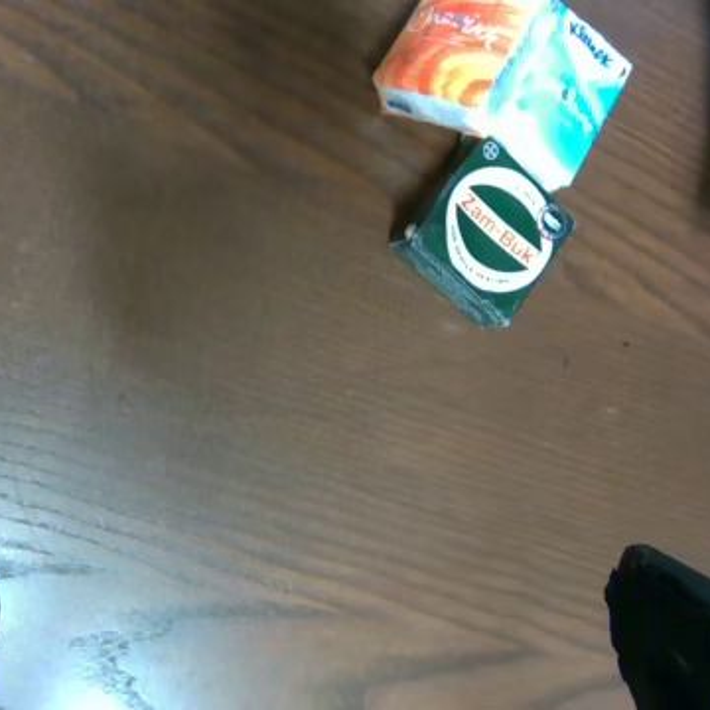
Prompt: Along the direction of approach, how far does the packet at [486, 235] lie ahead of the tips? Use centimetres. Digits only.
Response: 20.9

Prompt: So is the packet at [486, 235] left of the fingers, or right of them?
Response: right

